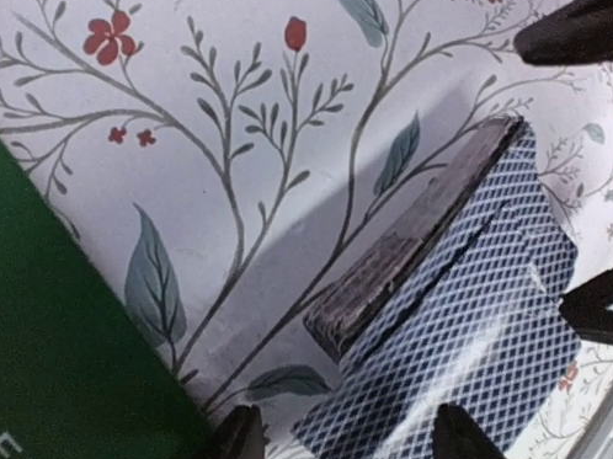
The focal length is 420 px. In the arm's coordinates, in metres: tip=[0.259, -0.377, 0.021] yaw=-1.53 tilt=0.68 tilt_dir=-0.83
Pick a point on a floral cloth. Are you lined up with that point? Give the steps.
Floral cloth: pixel (201, 89)
Spot straight below the gripper: (348, 424)
Error right in the image ≈ -0.030 m
Error up in the image ≈ 0.080 m
Image right, in the arm's axes = (cos(yaw), sin(yaw)) = (cos(-1.53), sin(-1.53)) = (0.041, -0.999)
Image up, in the arm's axes = (-sin(yaw), cos(yaw)) = (0.999, 0.041)
Move = error right · image right + error up · image up = -0.030 · (0.041, -0.999) + 0.080 · (0.999, 0.041) = (0.079, 0.033) m
Target = tip + move = (0.259, -0.377) + (0.079, 0.033) = (0.338, -0.344) m
Distance to move = √(0.079² + 0.033²) = 0.086 m
Lined up (within 0.02 m)? 0.086 ≥ 0.02, so no
